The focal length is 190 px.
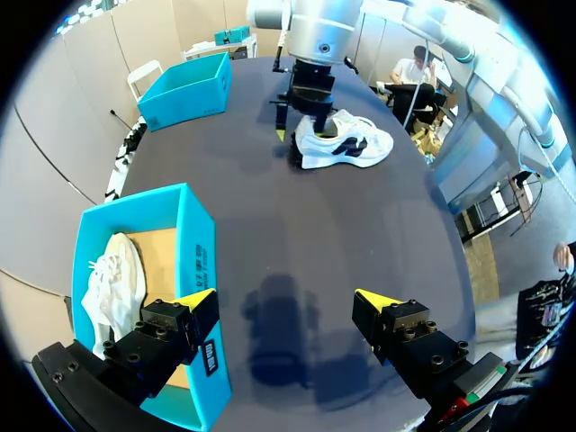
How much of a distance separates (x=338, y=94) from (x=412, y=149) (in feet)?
1.199

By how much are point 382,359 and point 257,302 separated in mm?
290

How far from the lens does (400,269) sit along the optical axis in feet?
1.145

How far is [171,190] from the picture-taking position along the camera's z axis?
0.251 m

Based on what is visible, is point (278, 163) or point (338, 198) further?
point (278, 163)

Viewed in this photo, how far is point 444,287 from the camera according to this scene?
0.327 m

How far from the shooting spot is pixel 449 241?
0.376 metres

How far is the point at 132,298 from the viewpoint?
0.861 ft

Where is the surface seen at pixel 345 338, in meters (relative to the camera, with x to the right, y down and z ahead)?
(0.109, 0.221, 0.294)

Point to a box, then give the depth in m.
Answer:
(193, 85), 0.420 m

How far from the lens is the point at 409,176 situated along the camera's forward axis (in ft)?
1.498

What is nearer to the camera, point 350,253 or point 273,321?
point 273,321

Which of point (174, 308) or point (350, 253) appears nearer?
point (174, 308)

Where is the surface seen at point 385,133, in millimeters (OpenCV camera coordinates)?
(271, -237, 431)

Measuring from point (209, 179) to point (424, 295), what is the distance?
1.893 feet

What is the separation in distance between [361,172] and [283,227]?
0.822ft

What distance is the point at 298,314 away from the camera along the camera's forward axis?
12.35 inches

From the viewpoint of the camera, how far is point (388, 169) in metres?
0.461
